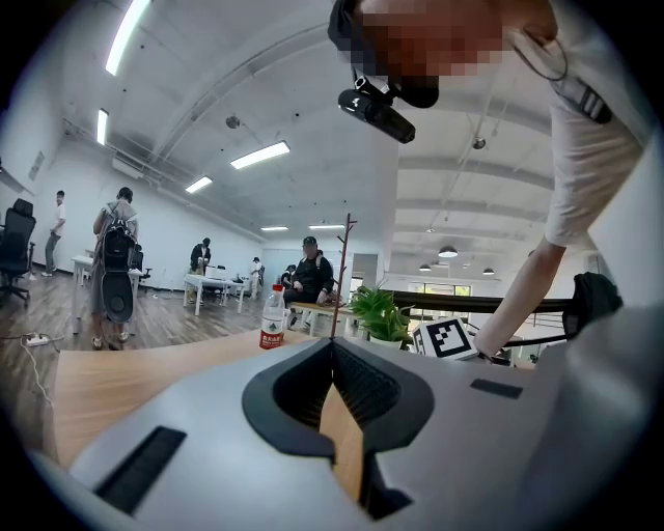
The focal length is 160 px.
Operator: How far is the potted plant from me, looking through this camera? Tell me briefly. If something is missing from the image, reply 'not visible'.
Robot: It's about 1.6 ft away.
